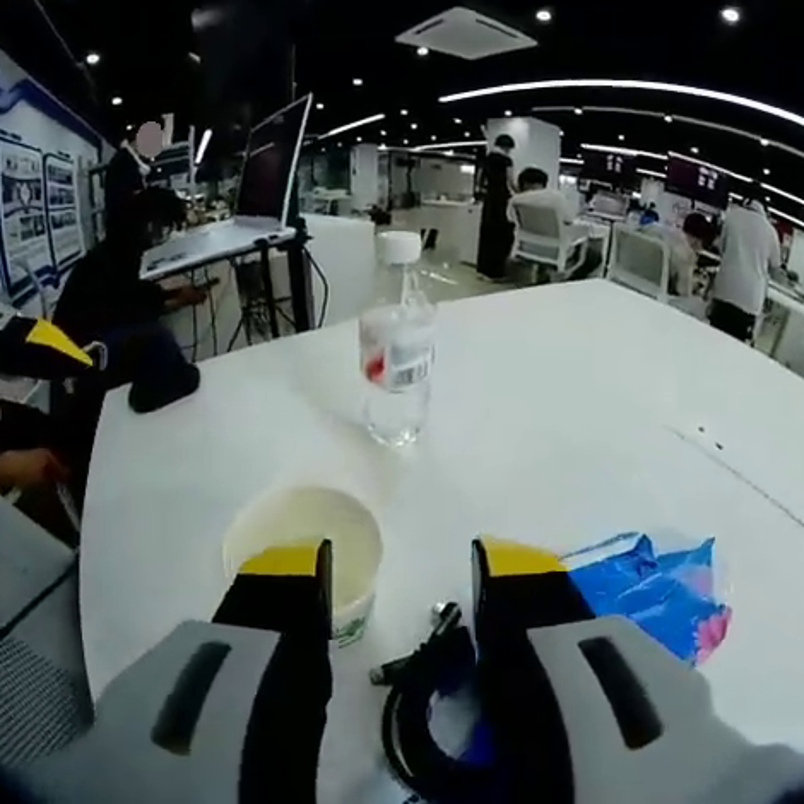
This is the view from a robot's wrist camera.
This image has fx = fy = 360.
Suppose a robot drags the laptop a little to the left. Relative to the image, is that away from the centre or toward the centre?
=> away from the centre
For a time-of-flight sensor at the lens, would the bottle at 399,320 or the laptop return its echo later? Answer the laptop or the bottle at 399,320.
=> the laptop
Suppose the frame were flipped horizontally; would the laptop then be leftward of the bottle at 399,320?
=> no
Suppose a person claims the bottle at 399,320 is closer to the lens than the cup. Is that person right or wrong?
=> wrong
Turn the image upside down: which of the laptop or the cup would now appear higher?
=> the cup
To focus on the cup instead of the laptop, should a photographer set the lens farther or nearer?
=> nearer
